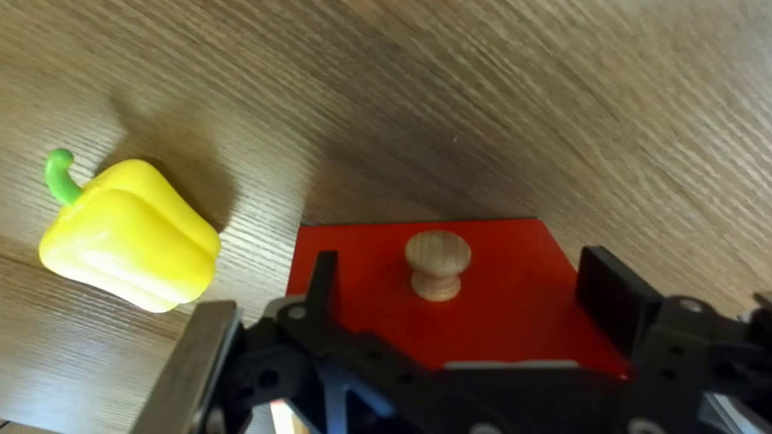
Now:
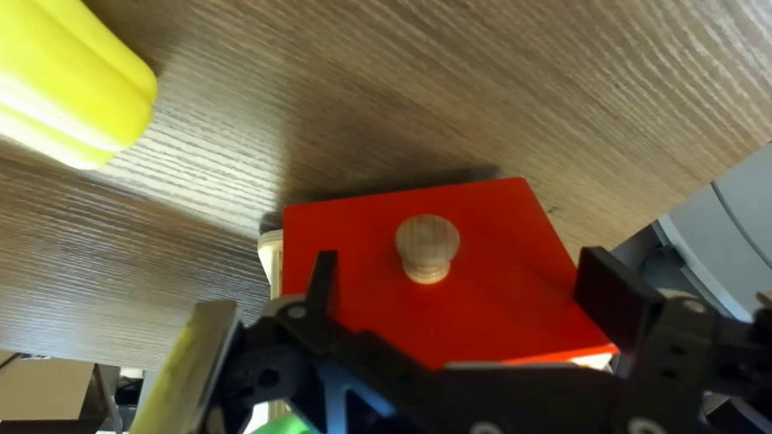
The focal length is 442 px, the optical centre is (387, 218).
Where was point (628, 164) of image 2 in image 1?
hidden
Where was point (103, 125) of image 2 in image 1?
[176, 284]
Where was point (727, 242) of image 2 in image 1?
hidden
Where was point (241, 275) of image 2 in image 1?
hidden
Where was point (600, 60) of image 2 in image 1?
[586, 237]
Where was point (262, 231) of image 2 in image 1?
hidden
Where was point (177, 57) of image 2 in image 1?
[237, 221]
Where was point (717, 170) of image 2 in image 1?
hidden
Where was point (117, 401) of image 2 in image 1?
out of view
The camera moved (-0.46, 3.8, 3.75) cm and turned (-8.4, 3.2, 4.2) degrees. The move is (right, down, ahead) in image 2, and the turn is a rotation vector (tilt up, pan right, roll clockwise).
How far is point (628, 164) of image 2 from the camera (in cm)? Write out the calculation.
Same point in image 1: hidden, so can't triangulate
Depth: about 24.0 cm
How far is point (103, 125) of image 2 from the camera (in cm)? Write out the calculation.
Same point in image 1: (176, 284)
Lens distortion: small
Without the rotation = (176, 284) rotated by (8.4, -3.2, -4.2) degrees = (151, 236)
Disparity in y = 236 - 125 = 111 px
Pixels from centre = 236 - 218 = 18 px
Depth = (focal length * move down - pixels from centre * move ahead) / disparity = (442 * 3.8 - 18 * 3.75) / 111 = (1679.6 - 67.5) / 111 = 1612.1 / 111 = 14.5 cm
